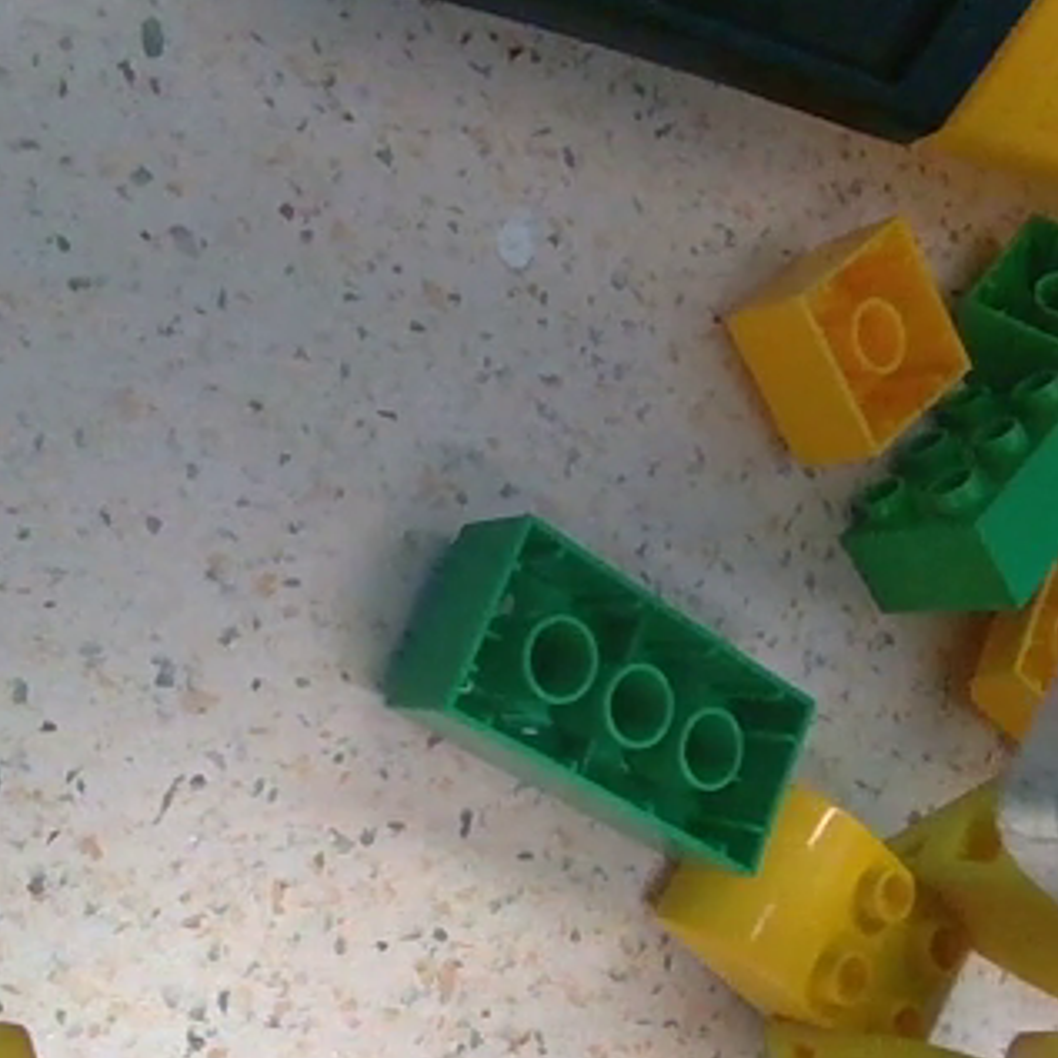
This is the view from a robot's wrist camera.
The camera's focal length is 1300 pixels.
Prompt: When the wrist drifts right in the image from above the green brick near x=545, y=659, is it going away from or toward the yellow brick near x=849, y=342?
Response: toward

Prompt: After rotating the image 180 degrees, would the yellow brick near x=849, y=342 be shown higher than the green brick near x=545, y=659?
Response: no

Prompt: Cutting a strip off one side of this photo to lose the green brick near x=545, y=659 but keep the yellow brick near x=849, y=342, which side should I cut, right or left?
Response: left

